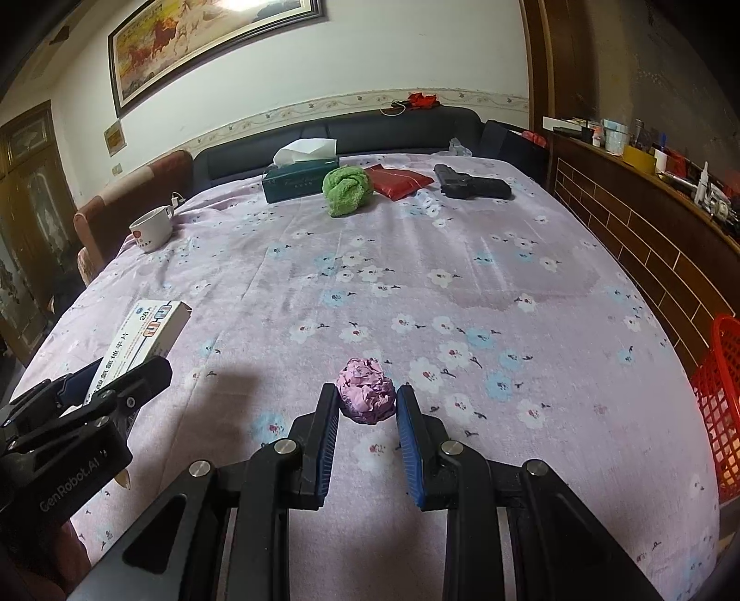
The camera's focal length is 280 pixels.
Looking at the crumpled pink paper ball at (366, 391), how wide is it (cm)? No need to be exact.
About 2 centimeters.
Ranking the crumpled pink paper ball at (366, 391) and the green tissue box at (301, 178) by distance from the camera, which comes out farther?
The green tissue box.
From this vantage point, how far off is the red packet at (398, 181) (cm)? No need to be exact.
About 42 centimeters.
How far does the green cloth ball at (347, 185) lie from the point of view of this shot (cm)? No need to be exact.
About 36 centimeters.
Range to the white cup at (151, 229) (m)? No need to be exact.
About 0.40 meters.
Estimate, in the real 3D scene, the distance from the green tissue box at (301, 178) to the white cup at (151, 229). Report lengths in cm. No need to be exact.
About 30 centimeters.
